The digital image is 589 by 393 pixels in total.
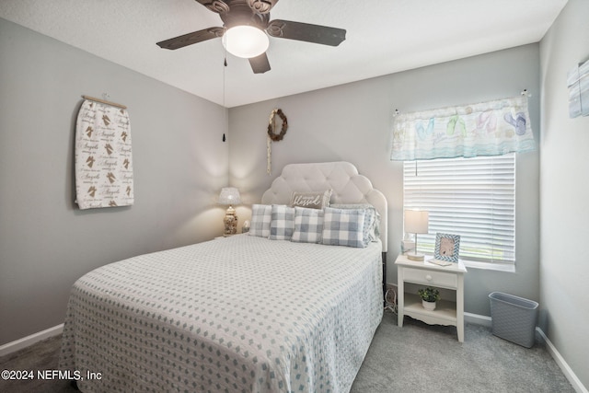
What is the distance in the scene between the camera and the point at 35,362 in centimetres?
186

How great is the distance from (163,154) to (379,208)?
104 inches

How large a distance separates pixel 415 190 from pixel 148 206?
3002 mm

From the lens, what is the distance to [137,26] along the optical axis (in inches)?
79.0

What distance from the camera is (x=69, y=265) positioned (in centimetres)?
232

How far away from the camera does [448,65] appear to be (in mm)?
2549

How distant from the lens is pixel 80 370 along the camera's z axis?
1.47 m

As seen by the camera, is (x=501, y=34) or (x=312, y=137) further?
(x=312, y=137)

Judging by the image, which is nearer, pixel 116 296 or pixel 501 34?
pixel 116 296

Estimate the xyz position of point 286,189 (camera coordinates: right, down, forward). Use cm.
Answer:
(-10, -10, 335)

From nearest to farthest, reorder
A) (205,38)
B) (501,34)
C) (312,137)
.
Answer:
(205,38) < (501,34) < (312,137)

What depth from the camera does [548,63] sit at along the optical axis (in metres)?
2.04

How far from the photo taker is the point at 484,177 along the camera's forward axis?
2422mm

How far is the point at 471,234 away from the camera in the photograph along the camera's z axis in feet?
8.16

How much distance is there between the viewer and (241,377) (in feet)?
2.90

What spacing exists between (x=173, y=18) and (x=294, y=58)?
3.52 ft

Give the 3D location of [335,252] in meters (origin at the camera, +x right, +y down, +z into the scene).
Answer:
(0.35, 0.47, 2.15)

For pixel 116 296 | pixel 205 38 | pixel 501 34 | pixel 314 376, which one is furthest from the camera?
pixel 501 34

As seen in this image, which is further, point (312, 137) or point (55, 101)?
point (312, 137)

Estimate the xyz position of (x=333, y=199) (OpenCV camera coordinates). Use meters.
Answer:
(0.46, 0.03, 3.02)

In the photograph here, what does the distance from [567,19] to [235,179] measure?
3730mm

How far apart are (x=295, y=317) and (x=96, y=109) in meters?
2.70

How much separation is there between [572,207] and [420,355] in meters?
1.45
